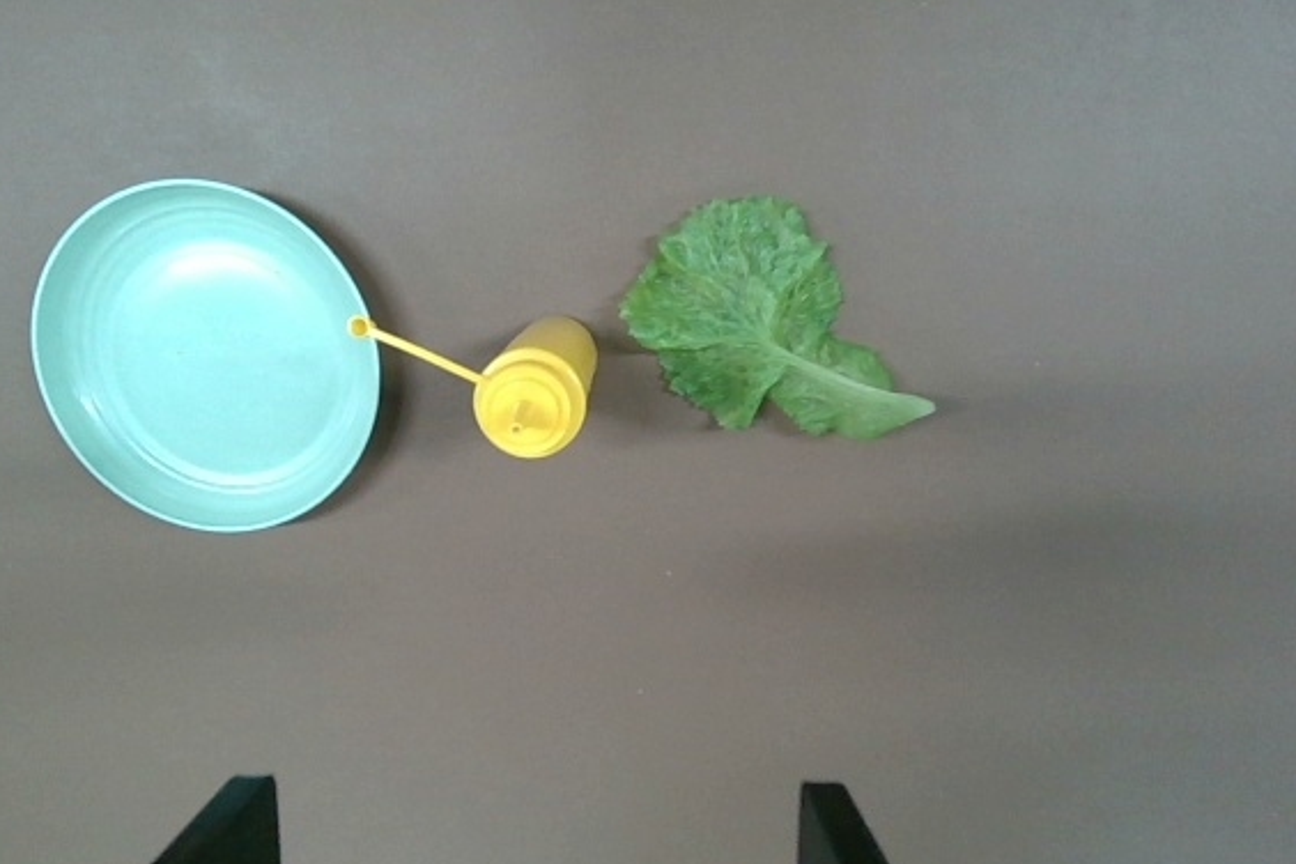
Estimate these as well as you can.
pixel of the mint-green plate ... <207, 357>
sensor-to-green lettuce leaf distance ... 48 centimetres.
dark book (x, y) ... Can't see any dark book.
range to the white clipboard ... No white clipboard in view.
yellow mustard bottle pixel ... <538, 384>
